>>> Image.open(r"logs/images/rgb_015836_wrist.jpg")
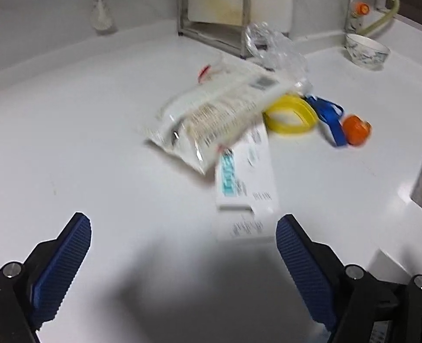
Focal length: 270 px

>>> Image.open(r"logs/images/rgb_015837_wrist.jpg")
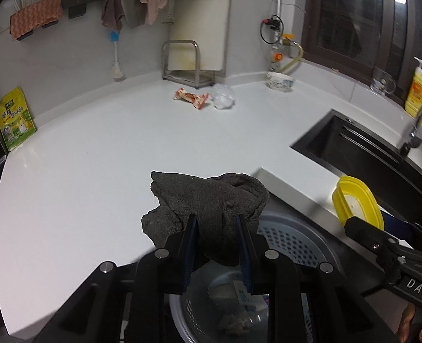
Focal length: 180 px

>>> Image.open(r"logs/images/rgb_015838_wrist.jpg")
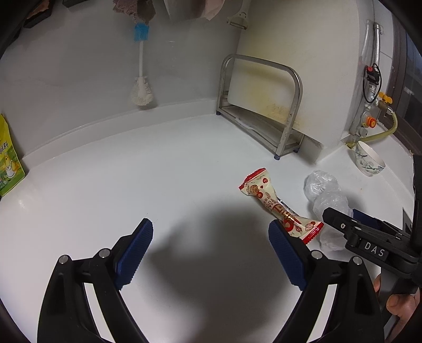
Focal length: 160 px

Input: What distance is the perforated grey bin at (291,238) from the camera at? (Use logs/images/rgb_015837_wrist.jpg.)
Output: 0.300m
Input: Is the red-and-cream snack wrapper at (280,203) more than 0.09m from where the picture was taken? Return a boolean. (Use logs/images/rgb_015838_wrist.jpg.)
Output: True
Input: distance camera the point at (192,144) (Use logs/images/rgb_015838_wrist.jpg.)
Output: 0.298m
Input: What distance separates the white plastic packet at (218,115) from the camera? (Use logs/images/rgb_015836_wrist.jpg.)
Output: 0.216m
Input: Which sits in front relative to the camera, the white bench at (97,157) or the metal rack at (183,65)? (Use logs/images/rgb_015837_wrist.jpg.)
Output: The white bench
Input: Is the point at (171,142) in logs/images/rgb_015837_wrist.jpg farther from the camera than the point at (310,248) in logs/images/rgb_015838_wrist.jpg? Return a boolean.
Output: True
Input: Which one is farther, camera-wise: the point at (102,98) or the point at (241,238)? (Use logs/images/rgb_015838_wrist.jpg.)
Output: The point at (102,98)
